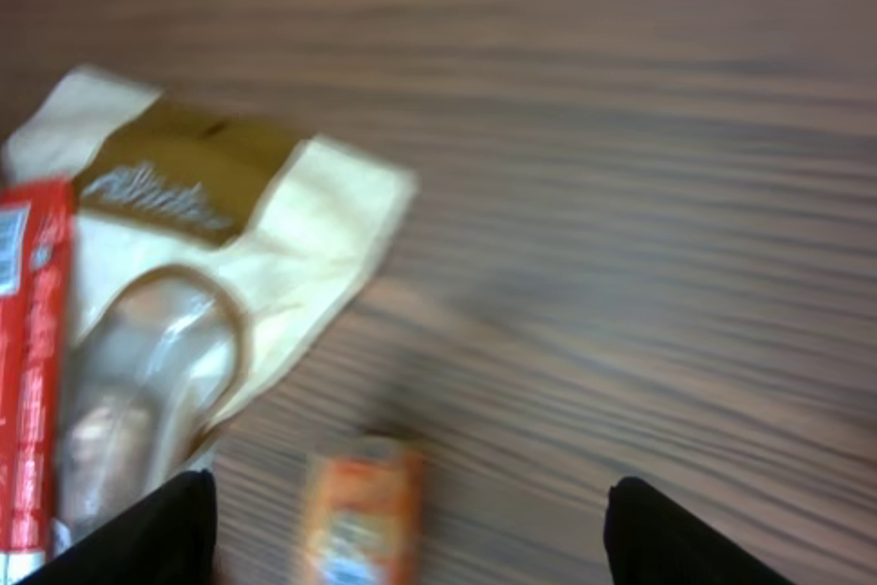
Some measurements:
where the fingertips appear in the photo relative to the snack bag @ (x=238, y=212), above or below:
below
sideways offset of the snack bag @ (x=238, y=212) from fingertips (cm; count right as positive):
-6.5
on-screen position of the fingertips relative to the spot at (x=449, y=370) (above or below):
below
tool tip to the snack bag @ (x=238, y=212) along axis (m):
0.130
